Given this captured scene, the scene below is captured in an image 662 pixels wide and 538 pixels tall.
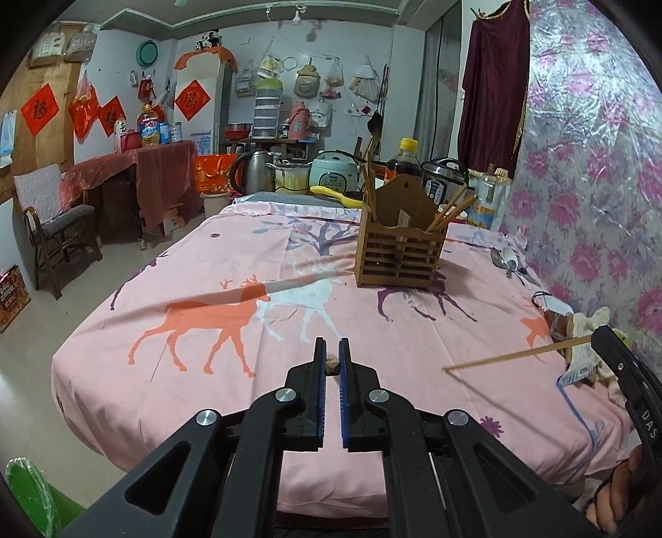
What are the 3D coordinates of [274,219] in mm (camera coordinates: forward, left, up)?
(694, 163, 174)

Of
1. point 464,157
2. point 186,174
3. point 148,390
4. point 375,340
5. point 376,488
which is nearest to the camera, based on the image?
point 376,488

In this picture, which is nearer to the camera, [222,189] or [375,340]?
[375,340]

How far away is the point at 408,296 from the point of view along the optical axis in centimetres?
42.8

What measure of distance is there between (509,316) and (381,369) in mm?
305

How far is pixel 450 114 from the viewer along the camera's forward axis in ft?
6.45

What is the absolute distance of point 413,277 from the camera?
1.481ft

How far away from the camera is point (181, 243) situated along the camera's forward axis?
1.708 ft

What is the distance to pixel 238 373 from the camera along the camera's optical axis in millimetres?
261

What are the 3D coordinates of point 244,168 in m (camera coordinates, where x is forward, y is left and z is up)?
(1.055, 0.411, 0.526)

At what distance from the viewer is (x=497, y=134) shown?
0.80 metres

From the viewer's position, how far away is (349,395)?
78mm

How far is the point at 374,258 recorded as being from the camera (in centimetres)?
42.9

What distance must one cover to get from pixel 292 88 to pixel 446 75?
1.58m

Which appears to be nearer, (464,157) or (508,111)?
(508,111)

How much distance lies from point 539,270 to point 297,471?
0.86m

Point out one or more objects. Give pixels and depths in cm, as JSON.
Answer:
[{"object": "pink deer-print worktop", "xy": [173, 372], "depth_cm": 24.1}, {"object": "thin wooden chopstick", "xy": [513, 354], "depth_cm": 31.8}]

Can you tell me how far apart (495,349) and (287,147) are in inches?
89.38
